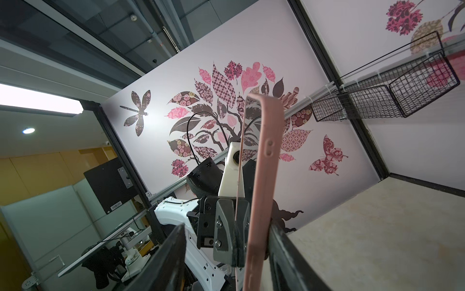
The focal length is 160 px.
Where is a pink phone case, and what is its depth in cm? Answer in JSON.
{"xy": [270, 140], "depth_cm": 7.6}
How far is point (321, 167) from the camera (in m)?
0.784
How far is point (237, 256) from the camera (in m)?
0.150
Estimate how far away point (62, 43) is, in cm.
226.1
